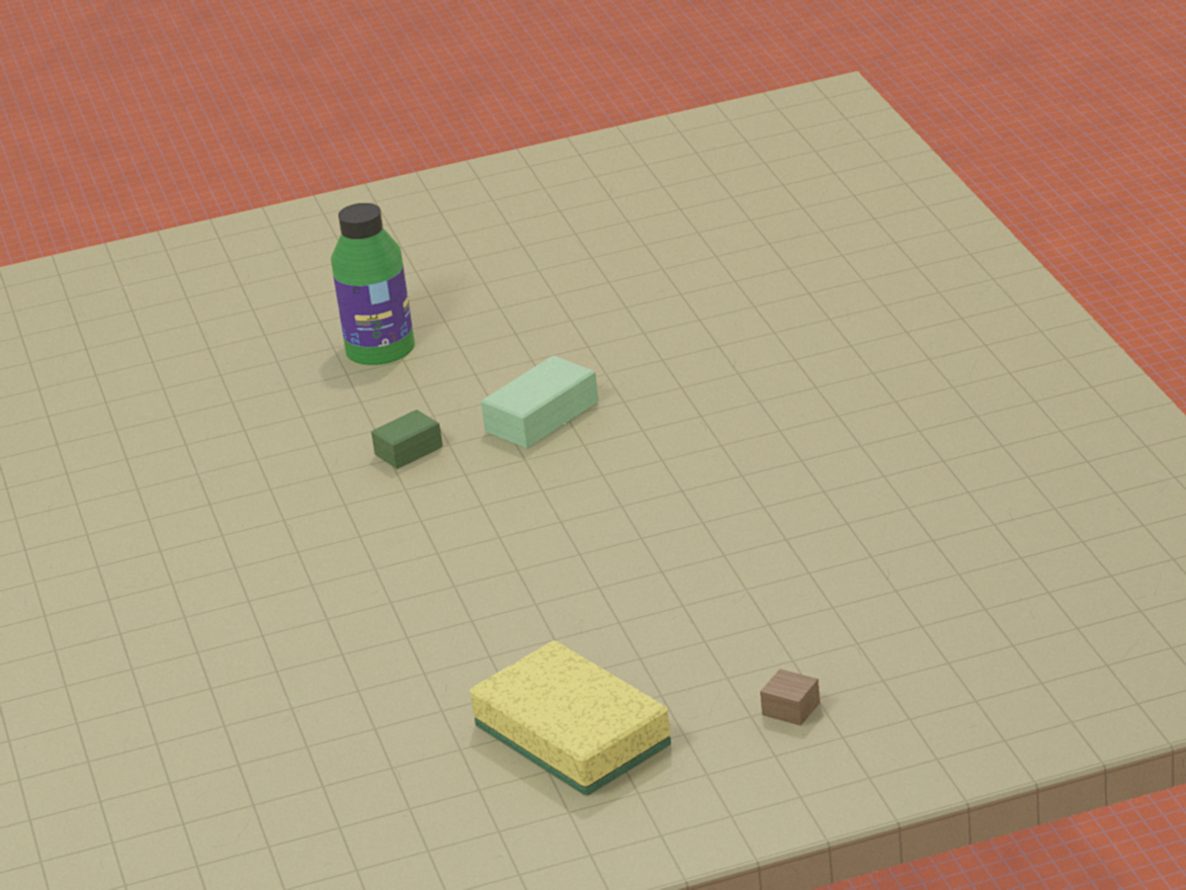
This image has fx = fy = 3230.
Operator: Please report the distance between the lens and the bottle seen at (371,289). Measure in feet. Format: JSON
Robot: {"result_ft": 7.4}
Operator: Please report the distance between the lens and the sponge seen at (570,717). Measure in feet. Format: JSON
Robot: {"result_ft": 6.1}
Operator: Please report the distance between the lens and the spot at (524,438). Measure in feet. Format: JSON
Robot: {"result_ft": 7.1}
